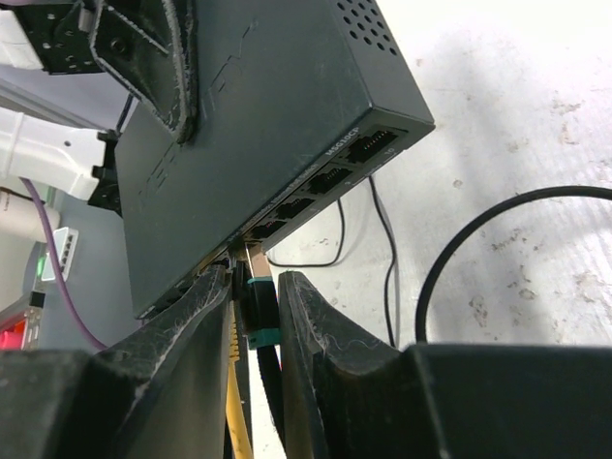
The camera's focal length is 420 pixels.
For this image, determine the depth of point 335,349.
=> 8.0 centimeters.
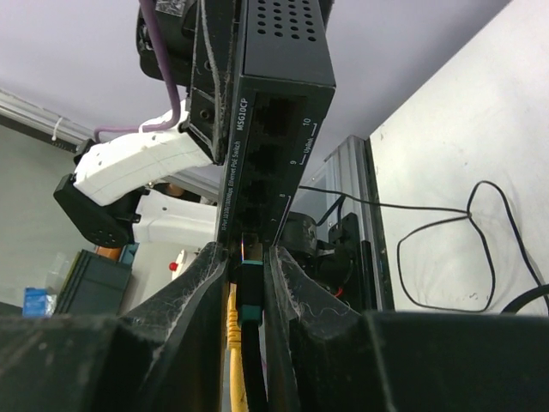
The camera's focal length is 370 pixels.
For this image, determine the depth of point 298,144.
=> 11.4 centimeters.
